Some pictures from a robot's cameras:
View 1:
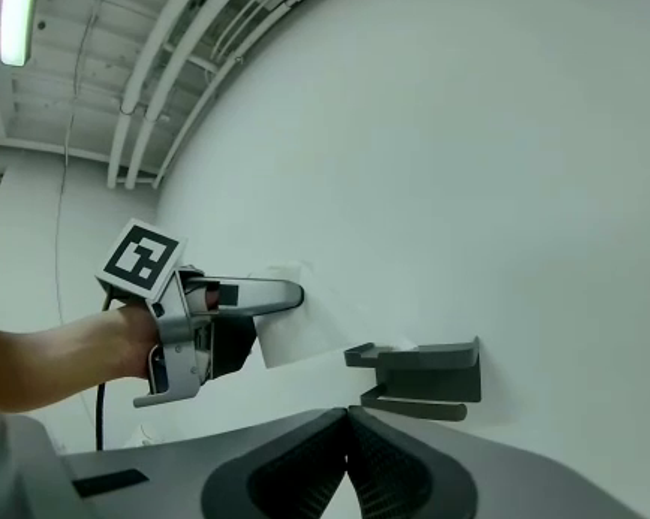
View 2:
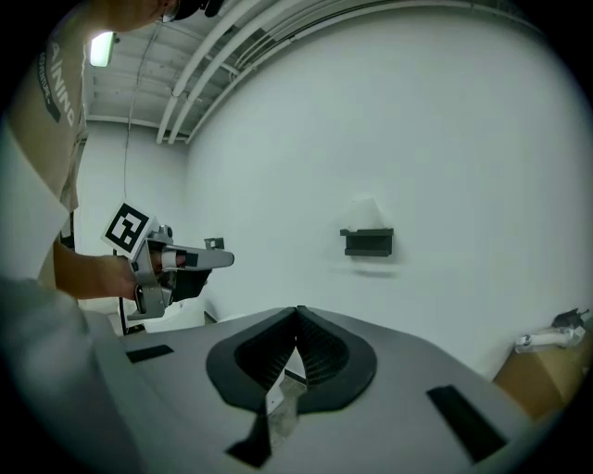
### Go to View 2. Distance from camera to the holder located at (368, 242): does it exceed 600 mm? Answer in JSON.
{"estimate": false}

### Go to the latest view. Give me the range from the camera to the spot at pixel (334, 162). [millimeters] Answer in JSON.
{"estimate_mm": 517}

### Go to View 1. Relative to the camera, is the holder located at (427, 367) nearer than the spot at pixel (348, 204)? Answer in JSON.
{"estimate": true}

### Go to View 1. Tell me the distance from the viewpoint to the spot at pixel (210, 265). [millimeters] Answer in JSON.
{"estimate_mm": 819}

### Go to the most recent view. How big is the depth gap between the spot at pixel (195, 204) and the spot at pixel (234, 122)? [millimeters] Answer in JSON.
{"estimate_mm": 493}

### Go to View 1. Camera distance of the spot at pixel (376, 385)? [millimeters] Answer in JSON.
{"estimate_mm": 331}

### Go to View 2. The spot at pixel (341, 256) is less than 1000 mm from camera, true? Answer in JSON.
{"estimate": true}

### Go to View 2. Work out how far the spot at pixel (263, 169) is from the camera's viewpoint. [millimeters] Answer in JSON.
{"estimate_mm": 733}

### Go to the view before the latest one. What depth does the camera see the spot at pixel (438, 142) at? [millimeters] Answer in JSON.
{"estimate_mm": 325}

